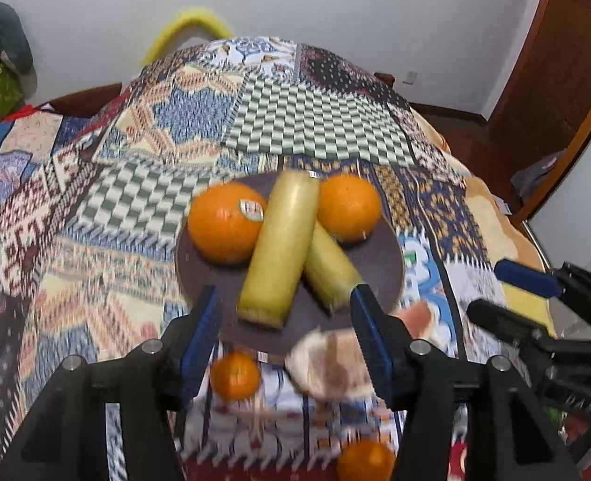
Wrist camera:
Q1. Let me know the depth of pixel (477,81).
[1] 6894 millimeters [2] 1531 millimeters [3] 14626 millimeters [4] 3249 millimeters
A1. 2

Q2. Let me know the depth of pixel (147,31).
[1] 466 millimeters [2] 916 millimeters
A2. 2

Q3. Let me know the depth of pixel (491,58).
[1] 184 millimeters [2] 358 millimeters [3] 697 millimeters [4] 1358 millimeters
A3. 4

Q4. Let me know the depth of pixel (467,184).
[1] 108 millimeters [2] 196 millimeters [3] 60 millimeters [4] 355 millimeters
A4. 4

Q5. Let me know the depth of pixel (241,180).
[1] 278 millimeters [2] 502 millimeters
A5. 1

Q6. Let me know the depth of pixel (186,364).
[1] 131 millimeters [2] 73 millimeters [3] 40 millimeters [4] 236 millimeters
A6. 2

